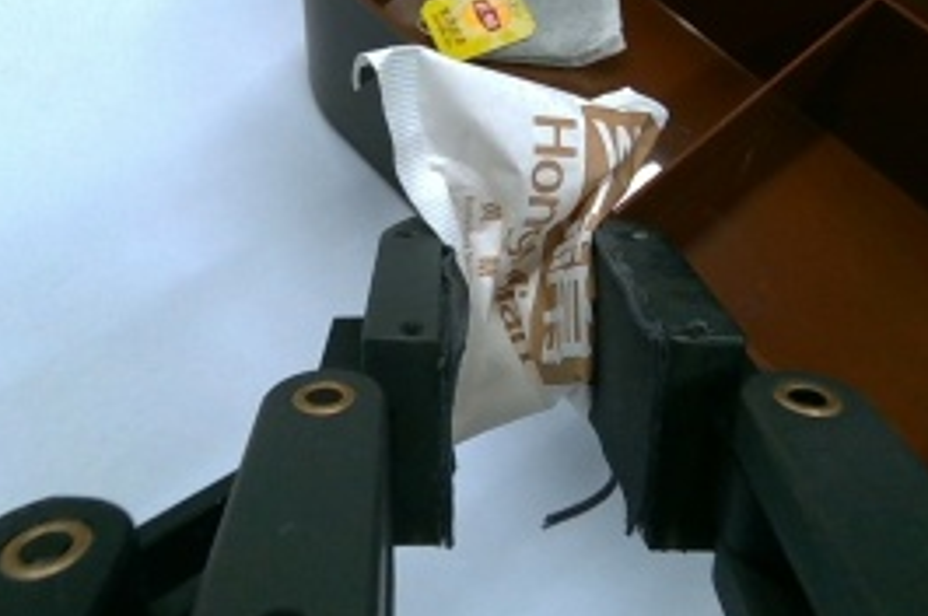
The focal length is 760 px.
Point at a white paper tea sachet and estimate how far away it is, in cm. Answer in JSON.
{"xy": [520, 155], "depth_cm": 9.5}
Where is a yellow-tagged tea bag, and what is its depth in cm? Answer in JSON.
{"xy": [481, 19], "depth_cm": 24.4}
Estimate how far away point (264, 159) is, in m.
0.223
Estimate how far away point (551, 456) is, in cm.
19.1
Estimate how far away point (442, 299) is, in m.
0.085
